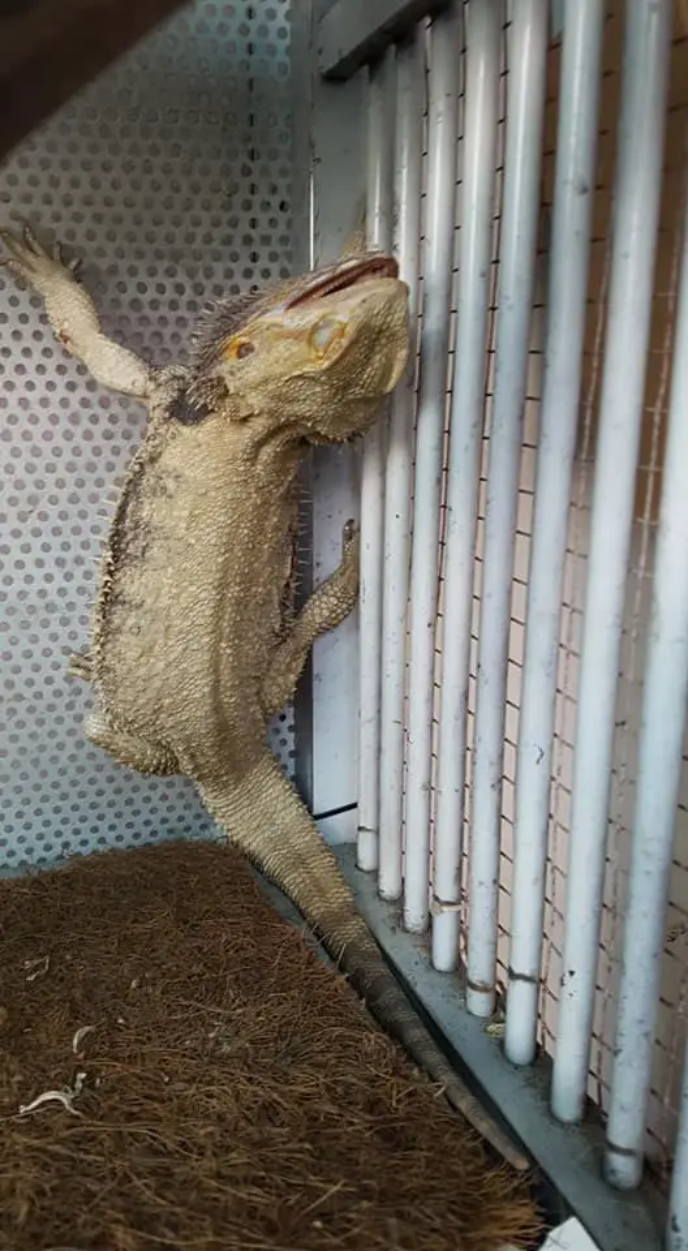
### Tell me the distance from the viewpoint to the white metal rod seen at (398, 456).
75.4 cm

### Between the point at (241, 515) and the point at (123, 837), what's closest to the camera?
the point at (241, 515)

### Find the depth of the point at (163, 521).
76.4 cm

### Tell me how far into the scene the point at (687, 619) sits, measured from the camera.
57.5 cm

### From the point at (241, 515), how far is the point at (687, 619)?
25.1 cm

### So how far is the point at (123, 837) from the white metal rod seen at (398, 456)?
26.5 cm

